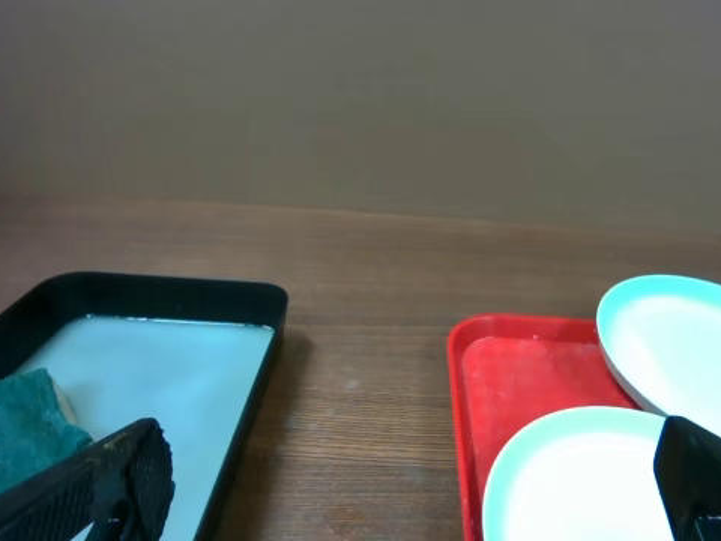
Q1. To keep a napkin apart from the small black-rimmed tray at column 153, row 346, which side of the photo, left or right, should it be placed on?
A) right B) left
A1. A) right

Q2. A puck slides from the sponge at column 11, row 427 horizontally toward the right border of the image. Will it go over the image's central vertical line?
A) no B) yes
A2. B) yes

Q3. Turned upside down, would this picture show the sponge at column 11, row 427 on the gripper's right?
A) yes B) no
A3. A) yes

